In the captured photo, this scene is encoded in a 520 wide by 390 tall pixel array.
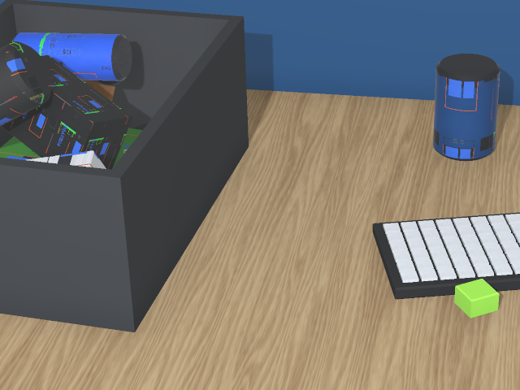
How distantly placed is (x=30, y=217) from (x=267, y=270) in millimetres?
262

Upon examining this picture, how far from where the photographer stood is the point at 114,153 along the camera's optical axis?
138.1 centimetres

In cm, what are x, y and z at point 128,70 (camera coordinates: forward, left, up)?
(147.5, 15.1, 14.3)

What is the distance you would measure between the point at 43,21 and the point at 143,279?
446 millimetres

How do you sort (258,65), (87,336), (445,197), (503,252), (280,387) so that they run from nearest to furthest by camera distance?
(280,387) → (87,336) → (503,252) → (445,197) → (258,65)

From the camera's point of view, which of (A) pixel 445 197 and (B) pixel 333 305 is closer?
(B) pixel 333 305

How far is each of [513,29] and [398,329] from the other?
1.752ft

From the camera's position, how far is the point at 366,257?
52.95 inches

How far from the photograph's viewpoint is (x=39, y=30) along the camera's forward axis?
1.56m

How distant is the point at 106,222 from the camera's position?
3.883ft

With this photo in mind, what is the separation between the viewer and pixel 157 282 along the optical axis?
4.226ft

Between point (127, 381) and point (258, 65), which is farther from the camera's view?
point (258, 65)

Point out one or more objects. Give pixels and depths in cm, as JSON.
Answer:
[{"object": "block", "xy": [476, 298], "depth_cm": 123.4}]

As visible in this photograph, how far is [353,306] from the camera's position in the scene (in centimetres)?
126.6

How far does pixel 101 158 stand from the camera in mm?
1368

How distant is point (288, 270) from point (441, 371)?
223 millimetres

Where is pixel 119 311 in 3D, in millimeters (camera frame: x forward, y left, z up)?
(1231, 134, -112)

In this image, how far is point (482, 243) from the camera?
1.33 m
